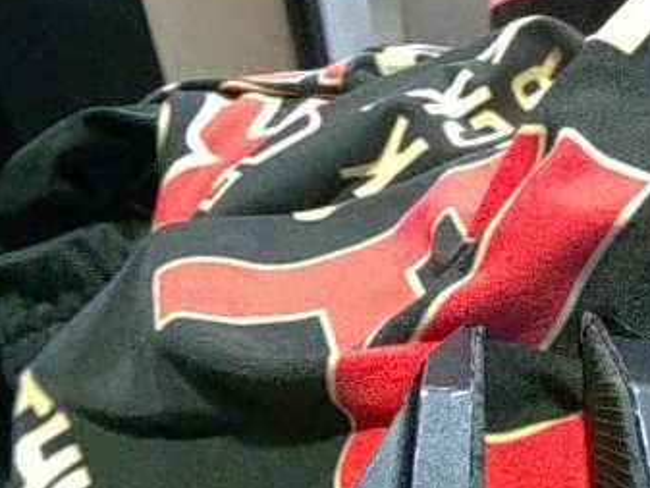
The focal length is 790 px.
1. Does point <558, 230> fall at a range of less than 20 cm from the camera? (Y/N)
Y
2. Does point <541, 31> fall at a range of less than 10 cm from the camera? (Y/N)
N
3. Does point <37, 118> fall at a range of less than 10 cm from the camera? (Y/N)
N
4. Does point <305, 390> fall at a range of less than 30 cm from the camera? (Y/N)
Y
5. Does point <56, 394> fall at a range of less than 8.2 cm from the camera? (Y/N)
N
